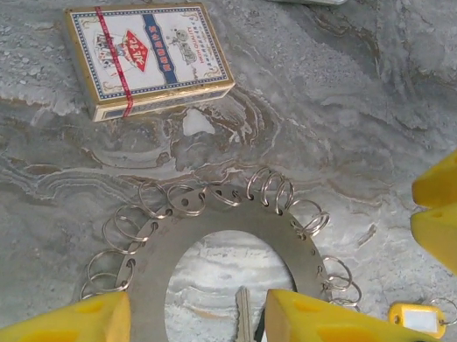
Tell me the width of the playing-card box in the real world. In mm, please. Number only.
61
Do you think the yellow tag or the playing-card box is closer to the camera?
playing-card box
